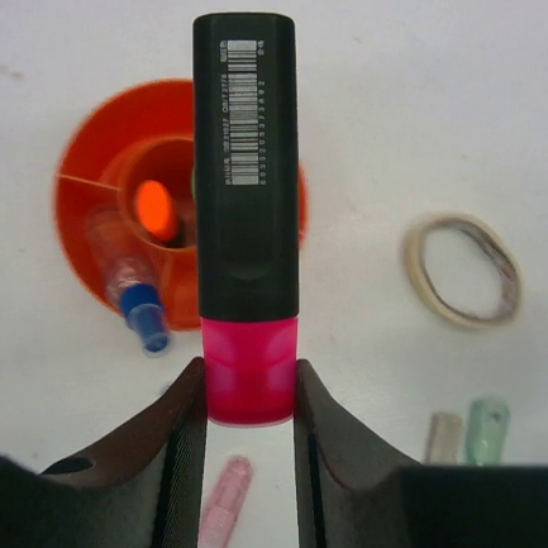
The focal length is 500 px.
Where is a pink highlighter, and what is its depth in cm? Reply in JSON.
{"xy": [244, 51], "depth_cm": 11.2}
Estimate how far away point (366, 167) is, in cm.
39.3
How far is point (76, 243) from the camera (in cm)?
28.8
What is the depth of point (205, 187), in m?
0.121
